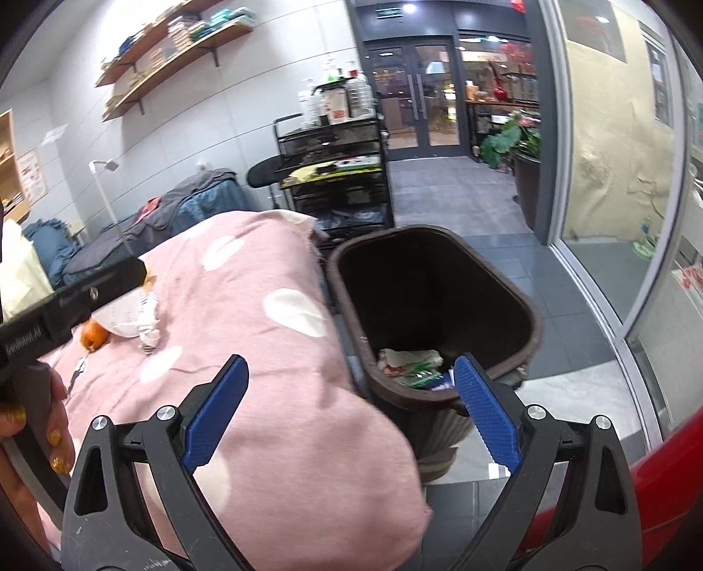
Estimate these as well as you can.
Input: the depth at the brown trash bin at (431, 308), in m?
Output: 0.520 m.
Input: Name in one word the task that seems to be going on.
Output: Cleaning
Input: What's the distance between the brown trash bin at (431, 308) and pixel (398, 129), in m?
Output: 4.115 m.
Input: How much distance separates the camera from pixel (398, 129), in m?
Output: 3.736 m.
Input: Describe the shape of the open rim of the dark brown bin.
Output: Rounded rectangle
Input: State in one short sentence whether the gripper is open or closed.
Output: The gripper is open.
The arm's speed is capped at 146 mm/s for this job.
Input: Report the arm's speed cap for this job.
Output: 146 mm/s
